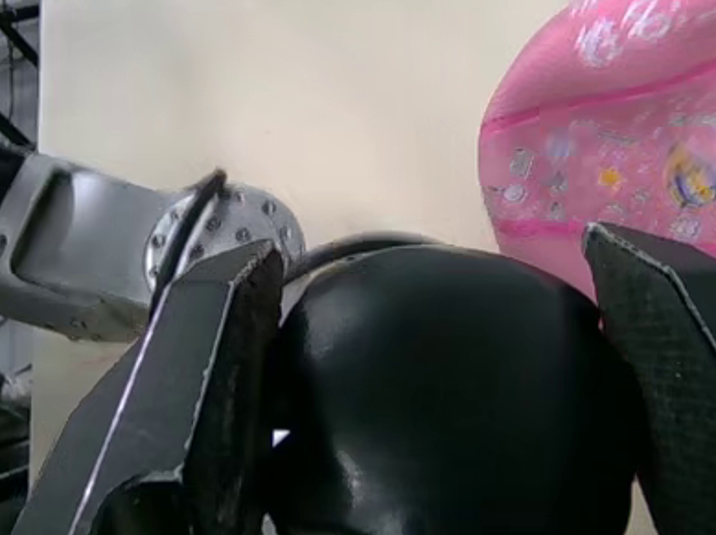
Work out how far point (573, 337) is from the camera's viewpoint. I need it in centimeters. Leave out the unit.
8.4

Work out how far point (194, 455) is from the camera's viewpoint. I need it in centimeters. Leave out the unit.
6.0

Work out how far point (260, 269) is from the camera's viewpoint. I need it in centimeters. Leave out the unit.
8.8

